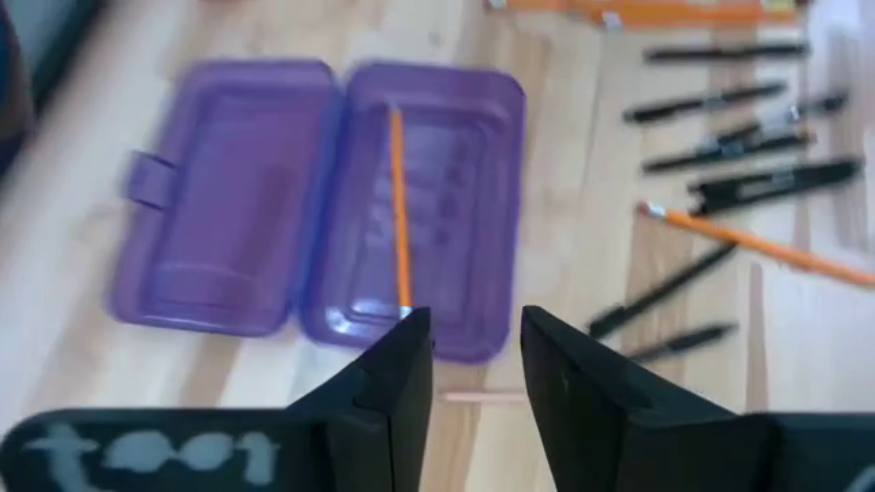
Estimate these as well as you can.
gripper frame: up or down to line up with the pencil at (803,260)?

Down

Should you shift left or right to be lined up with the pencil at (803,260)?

Right

